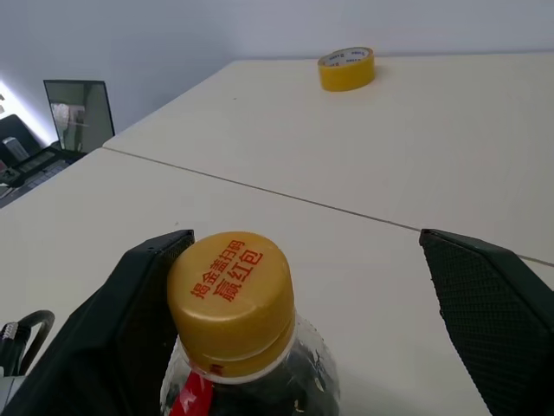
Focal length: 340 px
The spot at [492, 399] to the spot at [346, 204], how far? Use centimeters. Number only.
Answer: 24.6
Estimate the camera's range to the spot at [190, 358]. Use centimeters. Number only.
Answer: 7.7
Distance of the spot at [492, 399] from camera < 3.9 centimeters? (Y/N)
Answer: N.
